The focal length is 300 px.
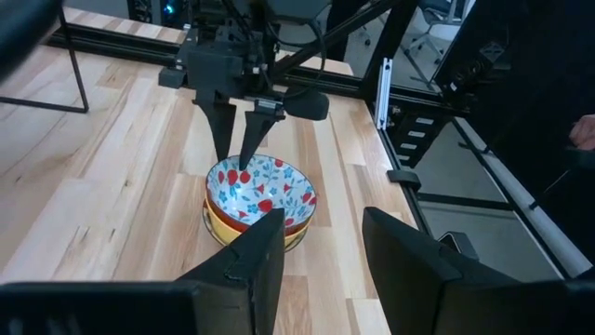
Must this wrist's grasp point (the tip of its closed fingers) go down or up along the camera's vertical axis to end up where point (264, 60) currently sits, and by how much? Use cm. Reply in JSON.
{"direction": "up", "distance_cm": 12.9}

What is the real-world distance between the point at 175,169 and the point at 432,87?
122.89 inches

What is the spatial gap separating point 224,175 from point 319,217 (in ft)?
0.512

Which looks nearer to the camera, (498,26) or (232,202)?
(232,202)

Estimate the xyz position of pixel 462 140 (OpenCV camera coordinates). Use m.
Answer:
(1.341, -0.251, 2.464)

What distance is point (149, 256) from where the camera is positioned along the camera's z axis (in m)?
0.334

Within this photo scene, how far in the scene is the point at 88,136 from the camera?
1.429ft

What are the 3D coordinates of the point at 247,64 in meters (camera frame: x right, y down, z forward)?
(-0.047, -0.095, 0.271)

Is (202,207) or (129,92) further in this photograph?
(129,92)

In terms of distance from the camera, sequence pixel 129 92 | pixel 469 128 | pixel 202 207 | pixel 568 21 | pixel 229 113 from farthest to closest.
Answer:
pixel 469 128 > pixel 568 21 > pixel 129 92 > pixel 202 207 > pixel 229 113

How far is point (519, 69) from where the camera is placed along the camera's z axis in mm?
2147

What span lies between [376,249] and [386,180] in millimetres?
451

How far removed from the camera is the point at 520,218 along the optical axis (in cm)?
192.3

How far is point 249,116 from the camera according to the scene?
1.027 ft

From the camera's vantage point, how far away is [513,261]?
5.381 feet

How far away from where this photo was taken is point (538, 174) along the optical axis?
1.967 meters

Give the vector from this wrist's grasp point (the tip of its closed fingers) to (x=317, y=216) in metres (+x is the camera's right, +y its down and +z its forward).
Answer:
(0.015, 0.046, 0.322)

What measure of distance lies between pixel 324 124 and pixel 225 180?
30.9 cm

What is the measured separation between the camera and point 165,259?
336 millimetres

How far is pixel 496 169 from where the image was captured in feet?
7.156

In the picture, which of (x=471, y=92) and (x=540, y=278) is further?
(x=540, y=278)

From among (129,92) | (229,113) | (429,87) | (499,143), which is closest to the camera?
(229,113)

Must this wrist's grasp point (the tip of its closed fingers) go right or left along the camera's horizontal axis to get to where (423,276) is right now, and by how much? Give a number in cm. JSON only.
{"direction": "right", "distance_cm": 1.7}

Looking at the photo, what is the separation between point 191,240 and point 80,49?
0.494 meters

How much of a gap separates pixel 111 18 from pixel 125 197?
55.8 cm

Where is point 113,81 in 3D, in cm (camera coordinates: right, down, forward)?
(-33.8, -16.2, 54.3)

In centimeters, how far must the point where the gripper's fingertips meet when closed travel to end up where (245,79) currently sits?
22.5
